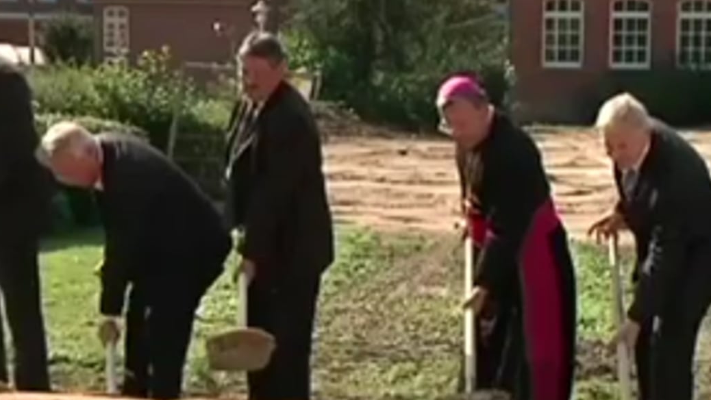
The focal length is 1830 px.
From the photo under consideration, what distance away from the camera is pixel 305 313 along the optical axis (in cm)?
838

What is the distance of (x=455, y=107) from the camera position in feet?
26.0

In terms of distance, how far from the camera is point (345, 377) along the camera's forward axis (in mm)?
11288

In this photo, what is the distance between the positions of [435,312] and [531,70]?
3975cm

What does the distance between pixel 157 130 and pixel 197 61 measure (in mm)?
32440

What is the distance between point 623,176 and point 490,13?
45983mm

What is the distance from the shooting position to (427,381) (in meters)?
11.0

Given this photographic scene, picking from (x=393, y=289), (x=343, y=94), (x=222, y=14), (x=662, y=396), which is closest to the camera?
(x=662, y=396)

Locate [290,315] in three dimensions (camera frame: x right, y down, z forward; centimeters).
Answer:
(-30, 53, 837)

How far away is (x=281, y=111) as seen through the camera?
27.2 feet

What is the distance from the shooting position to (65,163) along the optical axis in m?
7.85

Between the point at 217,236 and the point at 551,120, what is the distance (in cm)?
4560

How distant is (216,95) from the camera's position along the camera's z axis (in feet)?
101

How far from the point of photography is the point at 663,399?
307 inches

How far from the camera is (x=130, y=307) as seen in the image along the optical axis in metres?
8.26

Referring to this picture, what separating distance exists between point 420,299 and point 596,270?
2.29 meters

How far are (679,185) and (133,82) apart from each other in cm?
1772

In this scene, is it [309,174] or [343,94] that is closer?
[309,174]

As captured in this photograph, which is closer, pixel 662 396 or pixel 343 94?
pixel 662 396

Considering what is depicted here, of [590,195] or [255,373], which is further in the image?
[590,195]

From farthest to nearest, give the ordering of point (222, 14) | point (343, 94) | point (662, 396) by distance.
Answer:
point (222, 14) → point (343, 94) → point (662, 396)

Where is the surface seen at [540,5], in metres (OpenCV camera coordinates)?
(5.41, -5.66, 53.60)

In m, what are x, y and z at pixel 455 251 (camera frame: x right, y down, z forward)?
(1.04, 0.53, 19.16)
